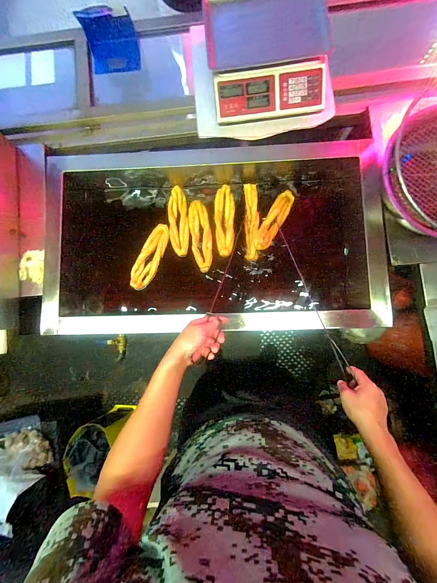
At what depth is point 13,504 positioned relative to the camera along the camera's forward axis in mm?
886

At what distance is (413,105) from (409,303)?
49.2cm

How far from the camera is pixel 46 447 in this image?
1.023m

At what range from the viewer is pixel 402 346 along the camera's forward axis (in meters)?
0.740

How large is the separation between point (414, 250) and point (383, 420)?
0.458 metres

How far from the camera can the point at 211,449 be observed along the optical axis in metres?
0.372

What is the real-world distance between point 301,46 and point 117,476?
1.100 m

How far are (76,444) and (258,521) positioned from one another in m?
1.106

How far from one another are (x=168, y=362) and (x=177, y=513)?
0.228 metres

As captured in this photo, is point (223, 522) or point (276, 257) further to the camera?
point (276, 257)

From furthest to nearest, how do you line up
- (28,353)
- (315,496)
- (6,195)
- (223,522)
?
(28,353) → (6,195) → (315,496) → (223,522)

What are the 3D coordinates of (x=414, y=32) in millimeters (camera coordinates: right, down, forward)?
(862, -1137, 1072)

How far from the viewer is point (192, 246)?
79.5cm

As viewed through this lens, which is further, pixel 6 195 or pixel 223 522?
pixel 6 195

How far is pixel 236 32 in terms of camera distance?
0.699m

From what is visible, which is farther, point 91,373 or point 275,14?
point 91,373

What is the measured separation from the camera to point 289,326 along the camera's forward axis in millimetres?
702

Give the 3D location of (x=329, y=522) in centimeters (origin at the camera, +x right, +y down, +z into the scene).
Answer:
(11.1, 23.2, 24.4)

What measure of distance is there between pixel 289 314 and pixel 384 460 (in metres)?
0.391

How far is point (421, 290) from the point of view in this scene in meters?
0.671

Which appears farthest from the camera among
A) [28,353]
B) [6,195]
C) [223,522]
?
[28,353]

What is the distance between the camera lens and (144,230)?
3.010 feet

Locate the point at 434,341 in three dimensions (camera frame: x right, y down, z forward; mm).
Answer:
(572, 131, 646)
